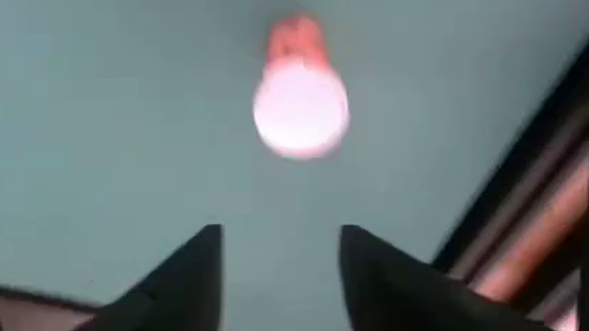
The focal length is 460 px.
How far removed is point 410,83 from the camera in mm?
182

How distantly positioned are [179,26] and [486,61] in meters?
0.114

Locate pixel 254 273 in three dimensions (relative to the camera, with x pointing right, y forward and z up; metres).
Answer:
(-0.022, 0.247, -0.059)

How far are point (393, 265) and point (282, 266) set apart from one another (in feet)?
0.539

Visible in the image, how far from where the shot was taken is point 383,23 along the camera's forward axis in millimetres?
168

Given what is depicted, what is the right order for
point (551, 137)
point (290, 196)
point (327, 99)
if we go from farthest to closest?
1. point (290, 196)
2. point (551, 137)
3. point (327, 99)

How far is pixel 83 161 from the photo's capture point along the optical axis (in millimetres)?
201

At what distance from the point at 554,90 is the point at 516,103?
1.4cm

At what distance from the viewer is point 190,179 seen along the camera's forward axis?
8.21 inches

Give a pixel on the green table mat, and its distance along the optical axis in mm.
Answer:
(11, 89), 179 mm

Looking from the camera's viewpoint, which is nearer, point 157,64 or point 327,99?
point 327,99

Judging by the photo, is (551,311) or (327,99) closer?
(327,99)

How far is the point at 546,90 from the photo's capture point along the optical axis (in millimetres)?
185

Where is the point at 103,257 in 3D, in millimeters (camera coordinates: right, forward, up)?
(-104, 240, -50)

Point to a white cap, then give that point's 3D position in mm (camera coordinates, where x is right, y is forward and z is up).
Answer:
(299, 99), at (1, 124, 18)

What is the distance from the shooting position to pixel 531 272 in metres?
0.233

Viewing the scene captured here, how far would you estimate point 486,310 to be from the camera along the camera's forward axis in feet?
0.230

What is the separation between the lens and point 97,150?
0.198m
